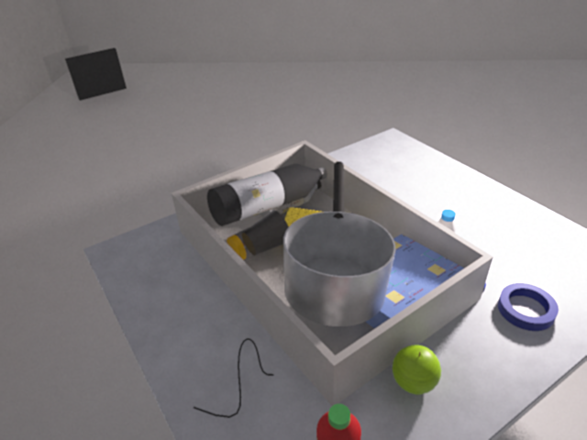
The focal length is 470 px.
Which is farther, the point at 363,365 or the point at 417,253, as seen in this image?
the point at 417,253

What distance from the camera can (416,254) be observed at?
993 mm

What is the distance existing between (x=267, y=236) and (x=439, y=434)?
49.4cm

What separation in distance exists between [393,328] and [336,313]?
9.8 cm

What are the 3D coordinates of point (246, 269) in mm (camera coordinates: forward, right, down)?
(907, -91, 94)

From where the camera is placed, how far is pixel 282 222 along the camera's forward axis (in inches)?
40.28

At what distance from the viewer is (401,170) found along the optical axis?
137.7 cm

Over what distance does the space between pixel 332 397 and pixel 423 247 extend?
390 mm

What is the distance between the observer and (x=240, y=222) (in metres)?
1.211

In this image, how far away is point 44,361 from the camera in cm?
174.9

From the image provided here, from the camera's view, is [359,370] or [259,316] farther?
[259,316]

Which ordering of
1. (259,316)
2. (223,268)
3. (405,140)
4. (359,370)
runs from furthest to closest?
1. (405,140)
2. (223,268)
3. (259,316)
4. (359,370)

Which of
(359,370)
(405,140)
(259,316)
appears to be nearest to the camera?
(359,370)

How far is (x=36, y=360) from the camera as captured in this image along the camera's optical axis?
1.754m

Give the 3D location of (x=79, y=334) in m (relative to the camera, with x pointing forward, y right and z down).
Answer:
(1.844, -0.838, 0.447)

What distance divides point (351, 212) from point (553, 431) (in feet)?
3.216

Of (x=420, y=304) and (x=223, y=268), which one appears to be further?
(x=223, y=268)

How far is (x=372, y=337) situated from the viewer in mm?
769

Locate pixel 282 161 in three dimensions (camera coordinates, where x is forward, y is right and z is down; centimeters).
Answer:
(126.6, -3.1, -15.6)

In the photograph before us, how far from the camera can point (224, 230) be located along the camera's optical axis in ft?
3.894

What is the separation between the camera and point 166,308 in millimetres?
995

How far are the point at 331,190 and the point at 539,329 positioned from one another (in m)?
0.591

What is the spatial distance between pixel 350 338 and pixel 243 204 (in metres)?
0.367
